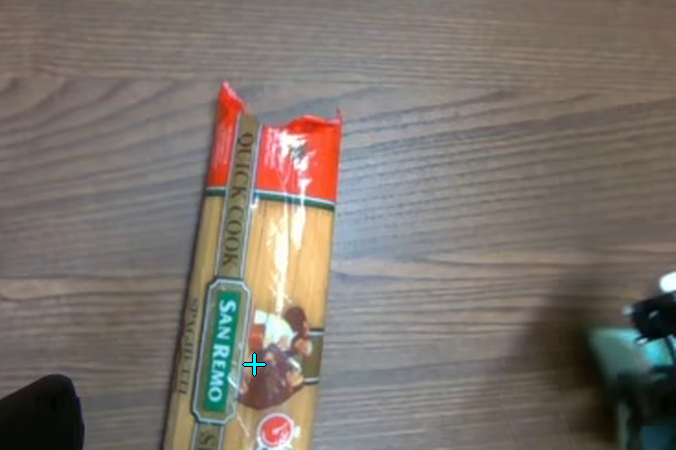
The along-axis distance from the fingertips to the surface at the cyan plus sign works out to 189 millimetres.
